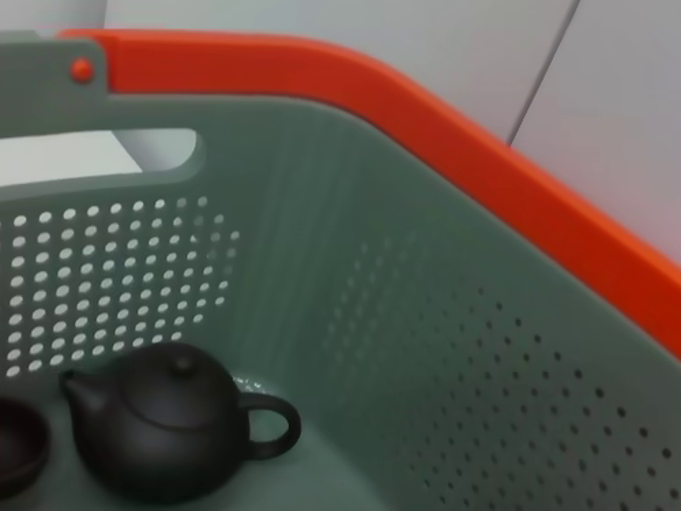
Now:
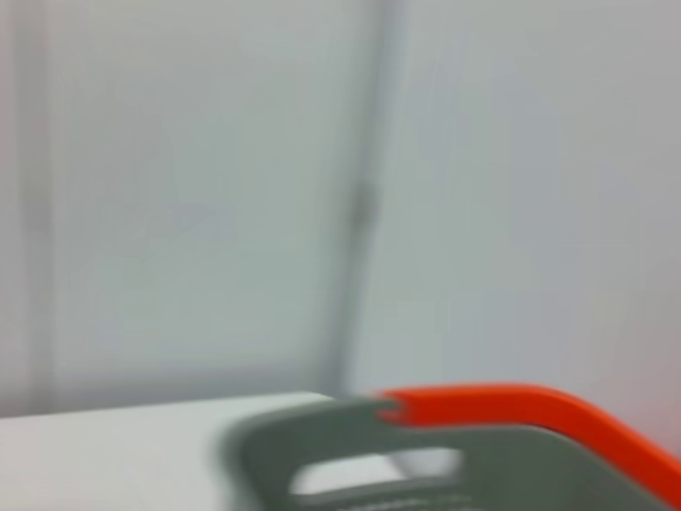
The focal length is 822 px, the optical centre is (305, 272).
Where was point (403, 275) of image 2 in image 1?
out of view
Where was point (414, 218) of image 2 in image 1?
out of view
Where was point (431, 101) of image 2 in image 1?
out of view
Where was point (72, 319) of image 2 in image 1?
out of view
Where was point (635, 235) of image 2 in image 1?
out of view
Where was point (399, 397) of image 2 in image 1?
[98, 40]
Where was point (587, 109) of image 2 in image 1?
out of view
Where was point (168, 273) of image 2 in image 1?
out of view
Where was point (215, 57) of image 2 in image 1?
out of view
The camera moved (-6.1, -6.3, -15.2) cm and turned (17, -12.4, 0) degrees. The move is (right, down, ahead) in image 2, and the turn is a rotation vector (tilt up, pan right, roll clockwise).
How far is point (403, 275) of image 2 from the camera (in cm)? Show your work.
Same point in image 1: out of view, so can't triangulate
Estimated depth ≈ 80.7 cm
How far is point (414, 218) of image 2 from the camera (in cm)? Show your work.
Same point in image 1: out of view, so can't triangulate
Estimated depth ≈ 78.5 cm
